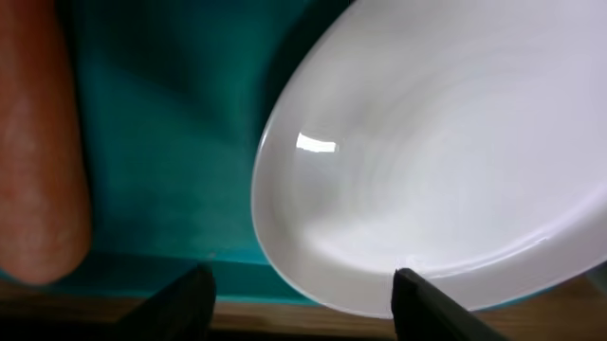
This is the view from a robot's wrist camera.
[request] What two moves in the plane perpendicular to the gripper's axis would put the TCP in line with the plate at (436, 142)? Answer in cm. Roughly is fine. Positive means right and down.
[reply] (5, -3)
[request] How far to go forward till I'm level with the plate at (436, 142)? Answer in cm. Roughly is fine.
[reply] 5
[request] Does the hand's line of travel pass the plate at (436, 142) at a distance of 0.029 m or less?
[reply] No
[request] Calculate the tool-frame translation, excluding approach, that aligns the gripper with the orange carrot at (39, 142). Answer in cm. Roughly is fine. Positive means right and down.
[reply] (-8, -4)
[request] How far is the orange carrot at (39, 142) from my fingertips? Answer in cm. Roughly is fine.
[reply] 9
